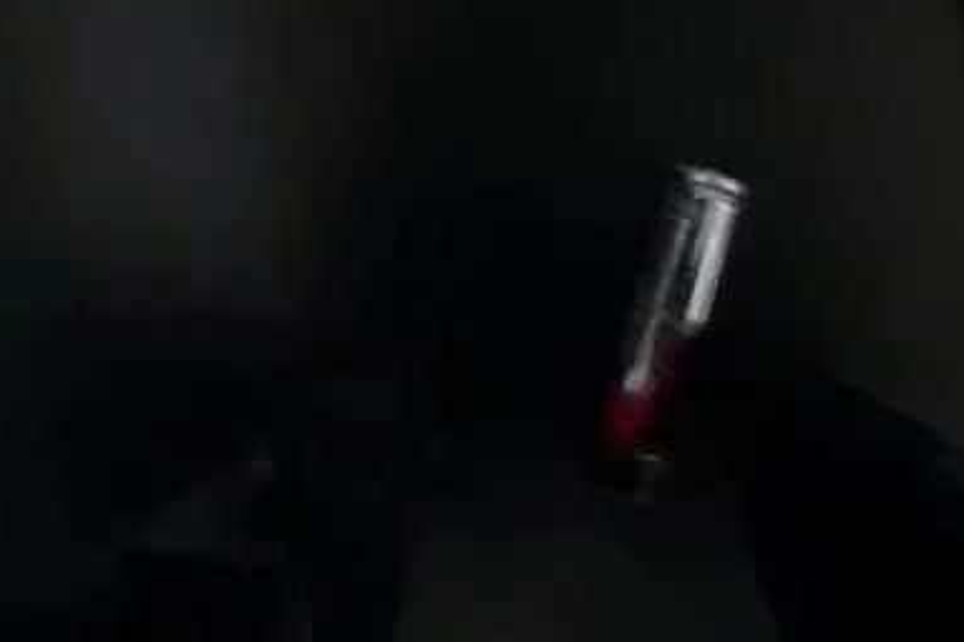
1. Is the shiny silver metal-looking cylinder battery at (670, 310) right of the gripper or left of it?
Right
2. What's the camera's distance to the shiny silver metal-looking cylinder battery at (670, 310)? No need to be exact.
Roughly 11 cm
